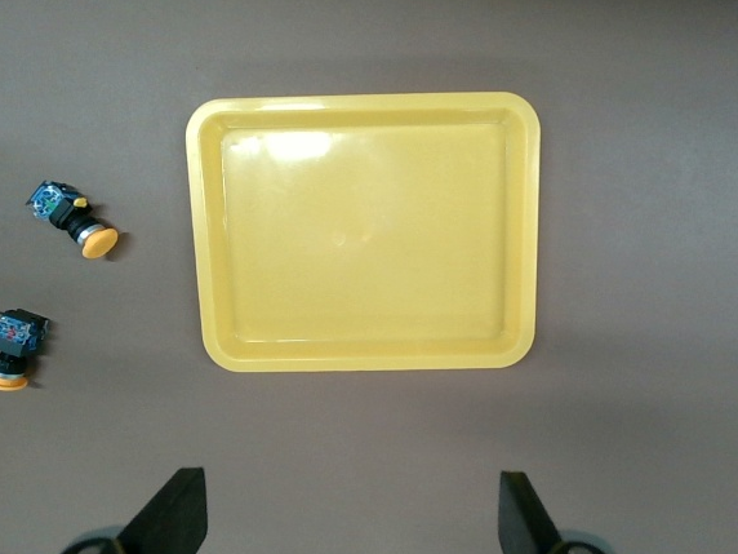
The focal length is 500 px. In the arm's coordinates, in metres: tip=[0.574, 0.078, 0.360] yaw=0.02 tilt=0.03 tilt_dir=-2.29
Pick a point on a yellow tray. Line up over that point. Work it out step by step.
Yellow tray: pixel (365, 224)
Where the gripper would land: (384, 308)
Gap right in the image ≈ -0.017 m
Gap up in the image ≈ 0.088 m
Image right, in the arm's axes = (cos(yaw), sin(yaw)) = (cos(0.02), sin(0.02)) = (1.000, 0.020)
Image up, in the arm's axes = (-sin(yaw), cos(yaw)) = (-0.020, 1.000)
Move = gap right * image right + gap up * image up = -0.017 * (1.000, 0.020) + 0.088 * (-0.020, 1.000) = (-0.019, 0.088) m
Target = tip + move = (0.574, 0.078) + (-0.019, 0.088) = (0.555, 0.166) m
Distance to move = sqrt((-0.019)^2 + 0.088^2) = 0.090 m
Lined up before the move (within 0.02 m)? 0.090 >= 0.02, so no
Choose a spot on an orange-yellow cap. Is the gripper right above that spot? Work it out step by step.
Orange-yellow cap: pixel (98, 243)
Where the gripper would land: (384, 308)
Gap right in the image ≈ -0.280 m
Gap up in the image ≈ 0.074 m
Image right, in the arm's axes = (cos(yaw), sin(yaw)) = (cos(0.02), sin(0.02)) = (1.000, 0.020)
Image up, in the arm's axes = (-sin(yaw), cos(yaw)) = (-0.020, 1.000)
Move = gap right * image right + gap up * image up = -0.280 * (1.000, 0.020) + 0.074 * (-0.020, 1.000) = (-0.281, 0.068) m
Target = tip + move = (0.574, 0.078) + (-0.281, 0.068) = (0.293, 0.146) m
Distance to move = sqrt((-0.281)^2 + 0.068^2) = 0.289 m
Lined up (within 0.02 m)? 0.289 >= 0.02, so no
